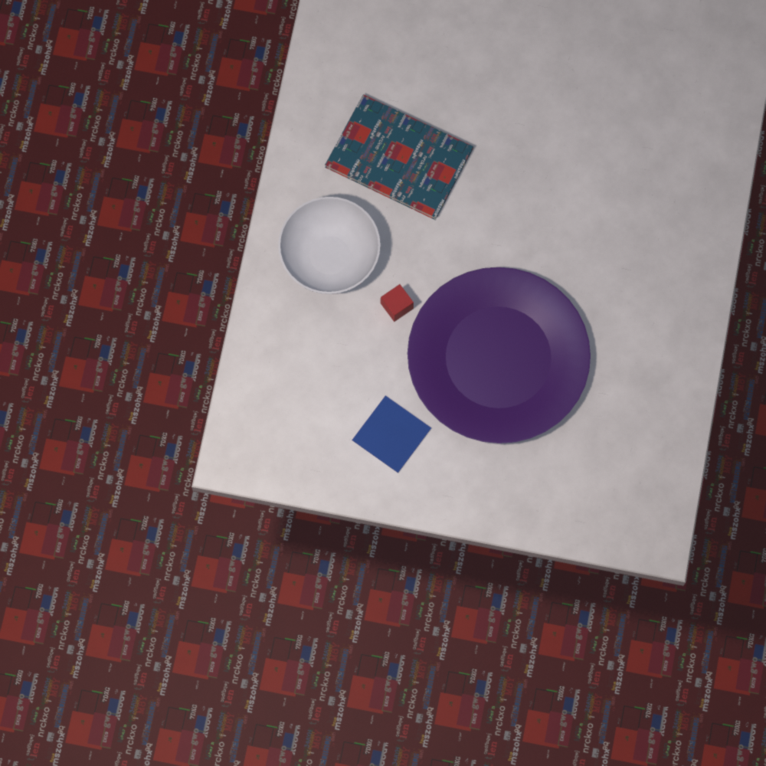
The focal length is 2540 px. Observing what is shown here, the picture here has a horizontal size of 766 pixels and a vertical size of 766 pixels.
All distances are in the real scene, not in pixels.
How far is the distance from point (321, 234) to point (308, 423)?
292 mm

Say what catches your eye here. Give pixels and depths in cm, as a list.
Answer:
- block (397, 302): 373.1 cm
- bowl (328, 245): 378.7 cm

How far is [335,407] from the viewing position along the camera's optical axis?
372.6 cm

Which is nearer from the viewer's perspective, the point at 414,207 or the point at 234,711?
the point at 414,207

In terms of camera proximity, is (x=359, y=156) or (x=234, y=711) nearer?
(x=359, y=156)

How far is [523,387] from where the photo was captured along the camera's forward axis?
3.731 metres

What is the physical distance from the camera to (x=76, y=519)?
14.785 ft

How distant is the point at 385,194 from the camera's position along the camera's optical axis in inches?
149.98

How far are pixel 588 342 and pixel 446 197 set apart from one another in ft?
1.014

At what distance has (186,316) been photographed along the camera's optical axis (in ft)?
15.109

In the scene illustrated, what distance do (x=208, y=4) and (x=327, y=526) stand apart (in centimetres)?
102.5

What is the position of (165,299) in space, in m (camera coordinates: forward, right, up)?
(4.614, -0.396, 0.153)

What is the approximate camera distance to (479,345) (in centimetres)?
374.7

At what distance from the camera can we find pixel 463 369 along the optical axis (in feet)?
12.263

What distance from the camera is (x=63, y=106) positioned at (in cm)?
471.1

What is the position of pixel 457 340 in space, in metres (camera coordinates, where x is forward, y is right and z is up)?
(3.749, 0.110, 0.063)

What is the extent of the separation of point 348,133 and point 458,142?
166 mm
